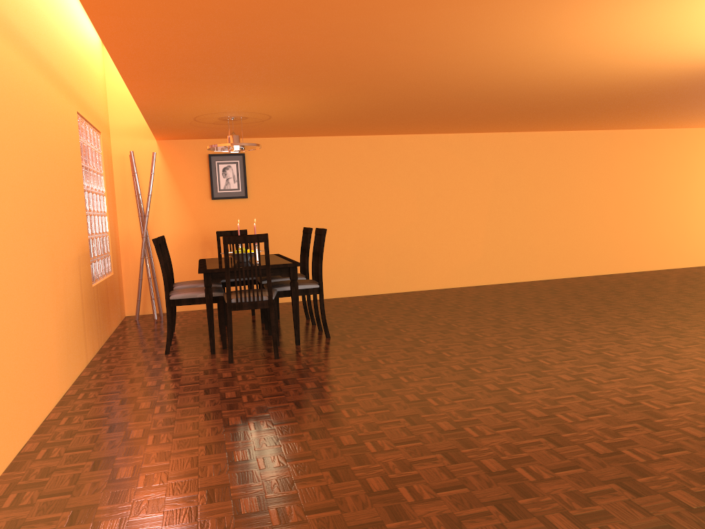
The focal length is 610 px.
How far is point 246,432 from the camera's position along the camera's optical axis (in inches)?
101

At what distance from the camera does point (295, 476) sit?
83.3 inches

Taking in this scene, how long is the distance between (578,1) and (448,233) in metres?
4.37

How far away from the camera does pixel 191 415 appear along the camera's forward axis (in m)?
2.84

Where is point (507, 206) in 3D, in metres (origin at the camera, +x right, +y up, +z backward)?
(1.76, 0.66, -6.97)

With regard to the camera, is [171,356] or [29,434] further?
[171,356]

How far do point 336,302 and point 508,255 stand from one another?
7.12ft

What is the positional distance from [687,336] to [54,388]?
12.3 feet

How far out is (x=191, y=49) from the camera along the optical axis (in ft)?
9.52

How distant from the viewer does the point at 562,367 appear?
3331 millimetres

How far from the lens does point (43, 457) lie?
7.93ft

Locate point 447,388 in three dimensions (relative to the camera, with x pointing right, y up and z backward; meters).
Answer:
(0.47, -0.62, -3.05)

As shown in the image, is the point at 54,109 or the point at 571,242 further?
the point at 571,242

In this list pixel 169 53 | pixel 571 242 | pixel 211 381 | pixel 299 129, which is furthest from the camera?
pixel 571 242

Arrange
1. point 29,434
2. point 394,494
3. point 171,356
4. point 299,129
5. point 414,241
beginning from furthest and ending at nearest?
point 414,241 → point 299,129 → point 171,356 → point 29,434 → point 394,494

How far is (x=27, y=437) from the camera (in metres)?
2.63

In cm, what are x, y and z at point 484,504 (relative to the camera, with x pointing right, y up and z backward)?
(40, -73, -185)

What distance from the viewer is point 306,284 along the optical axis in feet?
14.4

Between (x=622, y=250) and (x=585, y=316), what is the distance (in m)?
3.04

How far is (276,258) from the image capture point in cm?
478

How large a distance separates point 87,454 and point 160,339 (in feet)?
7.70

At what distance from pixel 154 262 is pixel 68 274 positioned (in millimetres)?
2456

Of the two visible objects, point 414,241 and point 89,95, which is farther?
point 414,241
